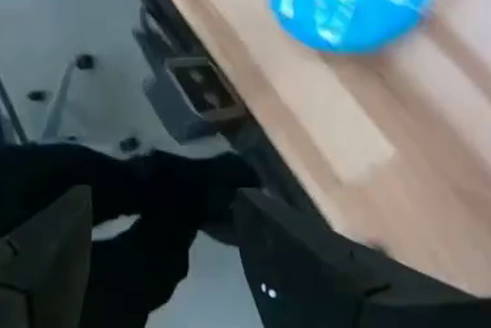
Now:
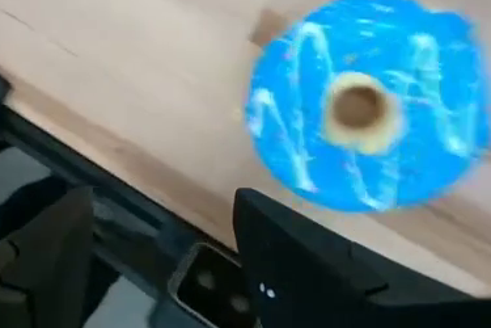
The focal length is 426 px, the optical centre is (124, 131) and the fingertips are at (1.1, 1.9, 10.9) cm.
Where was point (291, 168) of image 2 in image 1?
out of view
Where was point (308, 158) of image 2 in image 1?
out of view
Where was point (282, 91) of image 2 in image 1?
out of view
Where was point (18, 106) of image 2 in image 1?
out of view
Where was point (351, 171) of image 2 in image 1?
[318, 3]
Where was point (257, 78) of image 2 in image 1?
out of view
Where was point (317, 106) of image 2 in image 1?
out of view
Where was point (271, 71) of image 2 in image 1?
out of view
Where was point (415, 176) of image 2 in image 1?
[362, 19]
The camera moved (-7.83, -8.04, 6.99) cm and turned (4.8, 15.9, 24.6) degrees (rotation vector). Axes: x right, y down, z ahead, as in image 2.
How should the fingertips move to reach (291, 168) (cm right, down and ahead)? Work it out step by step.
In image 1: out of view, so can't triangulate
Depth: about 16.6 cm
Right of the camera = (x - centre x) * depth / focal length = (291 - 124) * 16.6 / 426 = 6.5 cm
Down from the camera = (y - centre y) * depth / focal length = (168 - 131) * 16.6 / 426 = 1.4 cm
Offset = (right, down, depth) - fingertips = (6.5, 1.4, 16.6) - (1.1, 1.9, 10.9) = (5.4, -0.5, 5.7) cm
Between the fingers? no
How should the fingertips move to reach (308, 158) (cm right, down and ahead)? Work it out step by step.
In image 1: out of view, so can't triangulate
Depth: about 16.2 cm
Right of the camera = (x - centre x) * depth / focal length = (308 - 124) * 16.2 / 426 = 7.0 cm
Down from the camera = (y - centre y) * depth / focal length = (158 - 131) * 16.2 / 426 = 1.0 cm
Offset = (right, down, depth) - fingertips = (7.0, 1.0, 16.2) - (1.1, 1.9, 10.9) = (5.9, -0.9, 5.3) cm
Between the fingers? no
